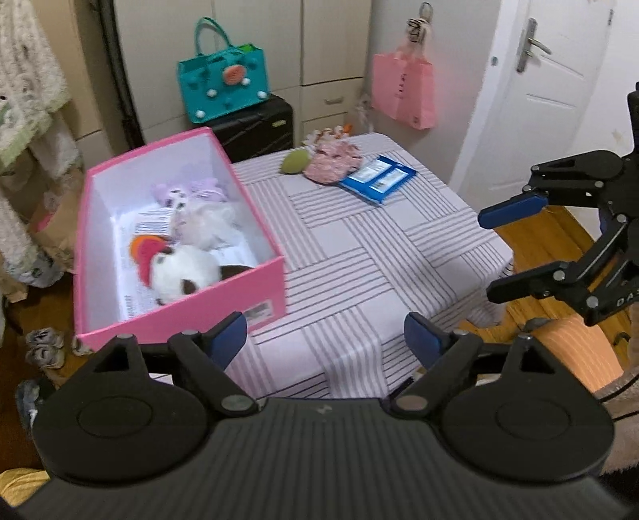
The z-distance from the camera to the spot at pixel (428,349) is 11.5 centimeters.
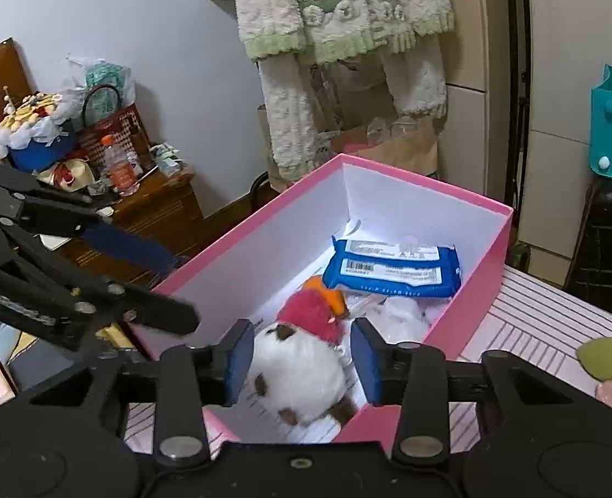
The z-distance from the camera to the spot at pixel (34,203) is 18.6 centimeters.
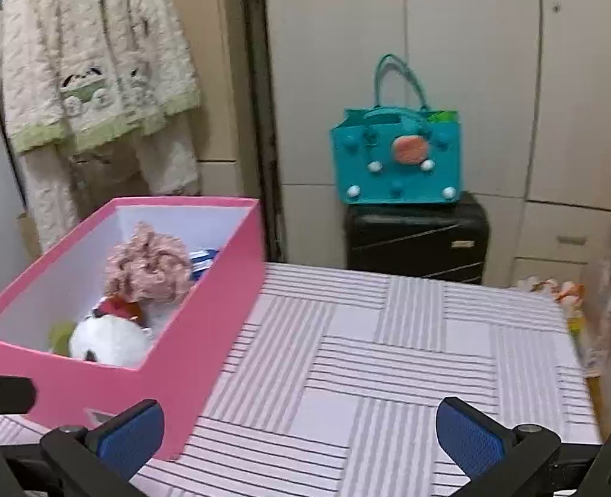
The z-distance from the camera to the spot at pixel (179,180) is 133.2 centimeters.
